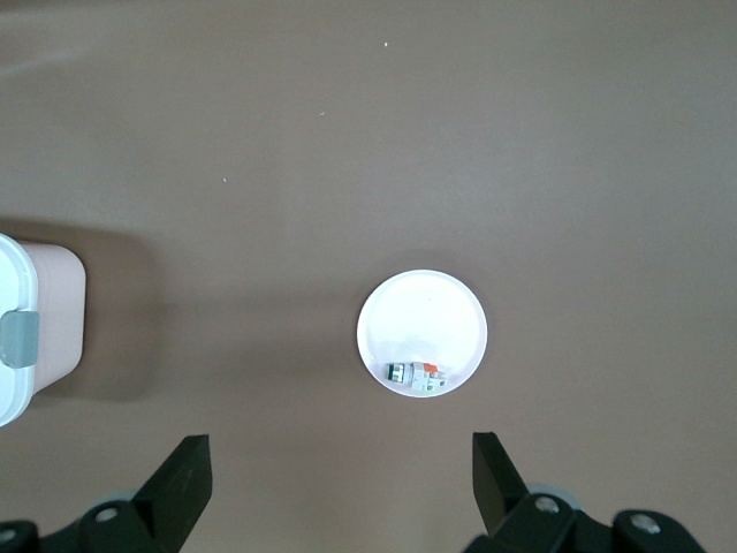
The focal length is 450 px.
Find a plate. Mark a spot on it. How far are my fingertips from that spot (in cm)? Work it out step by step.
Where the fingertips would meet: pixel (341, 440), depth: about 16.4 cm
Plate: pixel (423, 316), depth: about 64.4 cm
Ahead = object depth - fingertip depth = 64.4 - 16.4 = 48.0 cm
Right of the fingertips: about 8.6 cm
Down from the fingertips: about -0.5 cm
Straight-line distance = sqrt(ahead^2 + right^2 + down^2) = sqrt(48.0^2 + 8.6^2 + (-0.5)^2) = 48.8 cm
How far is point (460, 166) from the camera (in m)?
0.625
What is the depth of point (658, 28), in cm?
60.1
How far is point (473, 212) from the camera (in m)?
0.631
